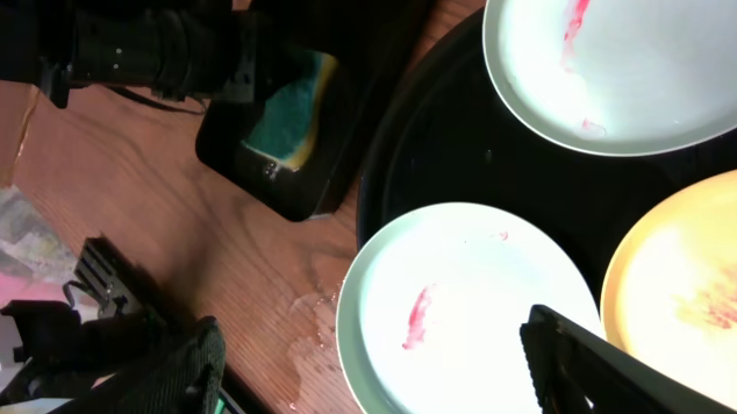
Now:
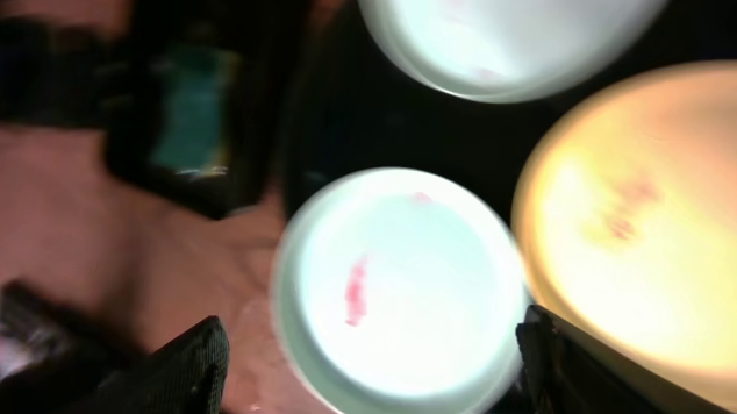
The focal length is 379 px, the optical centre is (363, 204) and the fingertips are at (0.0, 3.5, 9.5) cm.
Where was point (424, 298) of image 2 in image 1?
[487, 338]
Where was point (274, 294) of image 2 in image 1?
[338, 304]
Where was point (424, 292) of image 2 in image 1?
[488, 332]
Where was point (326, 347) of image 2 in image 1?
[377, 364]
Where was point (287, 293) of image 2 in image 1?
[349, 306]
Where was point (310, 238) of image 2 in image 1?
[380, 256]
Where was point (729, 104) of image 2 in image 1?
out of view
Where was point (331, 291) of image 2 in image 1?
[393, 311]
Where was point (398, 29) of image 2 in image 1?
[504, 68]
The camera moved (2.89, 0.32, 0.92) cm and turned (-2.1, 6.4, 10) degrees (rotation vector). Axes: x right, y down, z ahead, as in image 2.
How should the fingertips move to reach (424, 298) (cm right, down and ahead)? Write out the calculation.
Match in image 1: (487, 338)
Lens distortion: small
Without the rotation = (487, 338) rotated by (2.1, -6.4, -10) degrees = (460, 300)
Parallax in x = 460 - 424 = 36 px
Pixels from centre = 460 - 363 = 97 px
Depth = (focal length * move right - pixels from centre * move ahead) / parallax = (379 * 2.89 - 97 * 0.92) / 36 = (1095.31 - 89.24) / 36 = 1006.07 / 36 = 27.9 cm
Right of the camera = (x - centre x) * depth / focal length = (424 - 363) * 27.9 / 379 = 4.5 cm
Down from the camera = (y - centre y) * depth / focal length = (298 - 204) * 27.9 / 379 = 6.9 cm
Offset = (right, down, depth) - fingertips = (4.5, 6.9, 27.9) - (0.0, 3.5, 9.5) = (4.5, 3.4, 18.4) cm
If I closed now, would that point be between the fingertips? no
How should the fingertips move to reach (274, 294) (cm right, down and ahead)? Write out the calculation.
Match in image 1: (338, 304)
Lens distortion: small
Without the rotation = (338, 304) rotated by (2.1, -6.4, -10) degrees = (312, 297)
Parallax in x = 312 - 274 = 38 px
Pixels from centre = 312 - 363 = -51 px
Depth = (focal length * move right - pixels from centre * move ahead) / parallax = (379 * 2.89 - (-51) * 0.92) / 38 = (1095.31 - (-46.92)) / 38 = 1142.23 / 38 = 30.1 cm
Right of the camera = (x - centre x) * depth / focal length = (274 - 363) * 30.1 / 379 = -7.1 cm
Down from the camera = (y - centre y) * depth / focal length = (294 - 204) * 30.1 / 379 = 7.1 cm
Offset = (right, down, depth) - fingertips = (-7.1, 7.1, 30.1) - (0.0, 3.5, 9.5) = (-7.1, 3.6, 20.6) cm
If I closed now, would that point be between the fingertips? no
